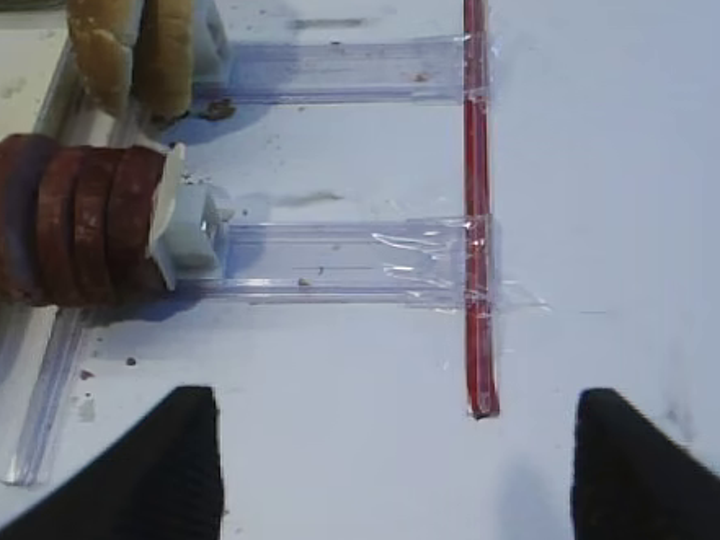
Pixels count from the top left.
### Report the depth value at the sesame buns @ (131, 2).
about 301 millimetres

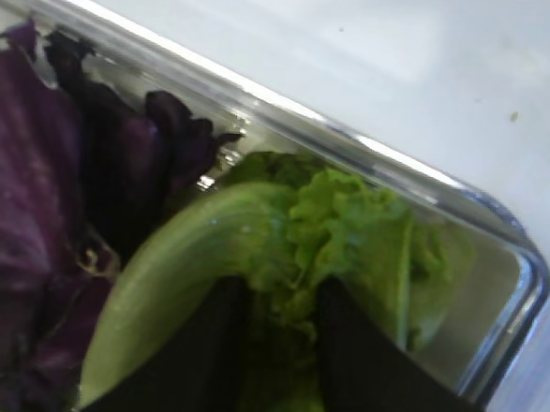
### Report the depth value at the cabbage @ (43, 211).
about 102 millimetres

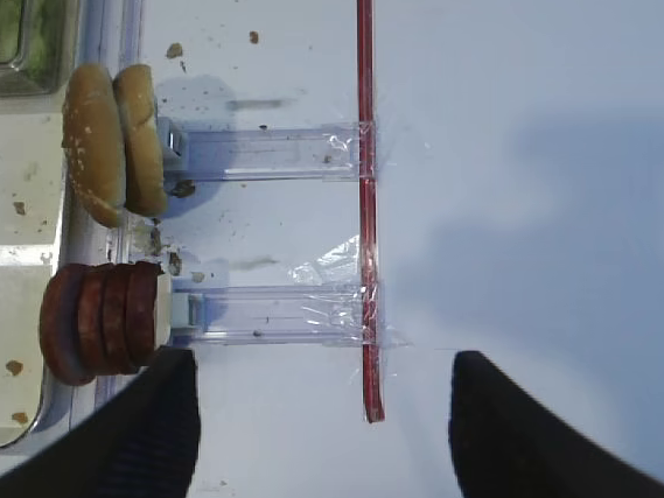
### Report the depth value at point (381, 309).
about 361 millimetres

